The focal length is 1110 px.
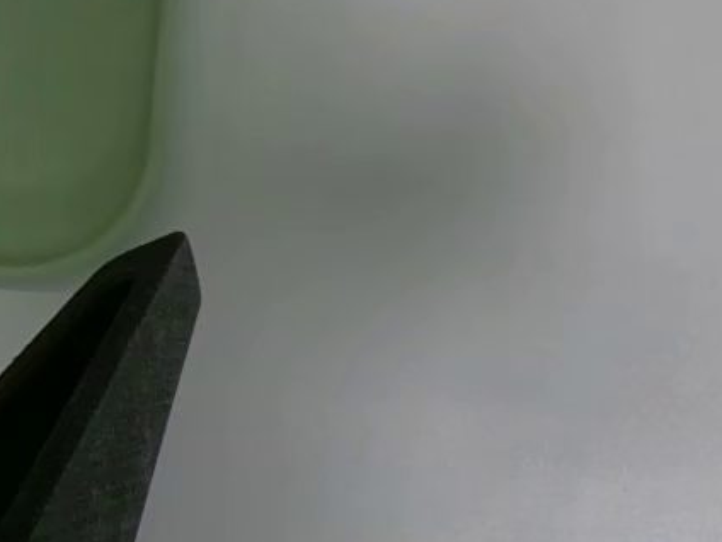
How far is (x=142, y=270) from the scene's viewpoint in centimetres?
11.6

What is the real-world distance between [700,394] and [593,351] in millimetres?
31

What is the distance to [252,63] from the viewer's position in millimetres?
290

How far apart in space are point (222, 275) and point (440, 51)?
0.261 feet

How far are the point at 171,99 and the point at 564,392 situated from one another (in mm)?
124

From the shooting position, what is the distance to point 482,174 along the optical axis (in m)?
0.28

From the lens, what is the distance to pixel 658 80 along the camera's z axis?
28.5 cm

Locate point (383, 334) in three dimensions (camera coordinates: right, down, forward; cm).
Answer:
(0.7, 1.7, 28.4)

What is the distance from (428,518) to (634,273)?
0.271ft

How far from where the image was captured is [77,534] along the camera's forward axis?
91mm

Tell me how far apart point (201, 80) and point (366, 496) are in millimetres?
113

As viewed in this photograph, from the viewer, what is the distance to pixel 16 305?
0.947 feet

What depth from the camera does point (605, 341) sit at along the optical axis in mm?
281

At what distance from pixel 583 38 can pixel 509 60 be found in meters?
0.02

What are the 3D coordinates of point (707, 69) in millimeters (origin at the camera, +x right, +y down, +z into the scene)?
(92, -53, 284)

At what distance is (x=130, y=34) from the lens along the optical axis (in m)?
0.29

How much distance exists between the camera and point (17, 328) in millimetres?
288

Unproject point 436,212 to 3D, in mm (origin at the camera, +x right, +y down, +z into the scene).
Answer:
(20, -15, 285)
